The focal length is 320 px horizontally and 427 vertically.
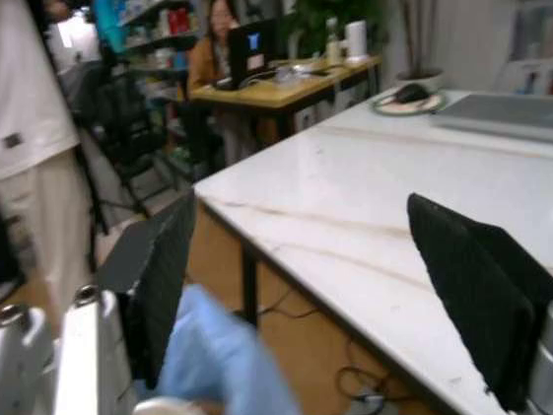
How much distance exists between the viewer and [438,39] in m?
2.654

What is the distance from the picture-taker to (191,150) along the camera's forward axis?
8.083 ft

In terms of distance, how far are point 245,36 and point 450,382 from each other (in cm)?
176.5

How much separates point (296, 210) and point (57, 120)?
0.975 metres

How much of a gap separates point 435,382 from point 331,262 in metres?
0.190

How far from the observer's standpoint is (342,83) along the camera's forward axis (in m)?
1.706

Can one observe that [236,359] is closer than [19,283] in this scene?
Yes

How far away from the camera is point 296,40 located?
3.106m

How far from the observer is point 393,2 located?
2818mm

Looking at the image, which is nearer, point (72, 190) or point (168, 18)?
point (72, 190)

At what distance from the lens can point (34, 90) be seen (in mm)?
1044

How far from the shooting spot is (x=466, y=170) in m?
0.593

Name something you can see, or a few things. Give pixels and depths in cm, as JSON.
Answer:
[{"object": "blue bag", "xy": [223, 363], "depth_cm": 20.5}]

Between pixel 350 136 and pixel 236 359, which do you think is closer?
pixel 236 359

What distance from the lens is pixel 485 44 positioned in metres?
2.363

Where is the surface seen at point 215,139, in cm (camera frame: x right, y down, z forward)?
(-45.8, -38.4, 241.3)

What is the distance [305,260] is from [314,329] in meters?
1.079

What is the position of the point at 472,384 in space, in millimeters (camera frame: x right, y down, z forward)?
(179, 121, 292)
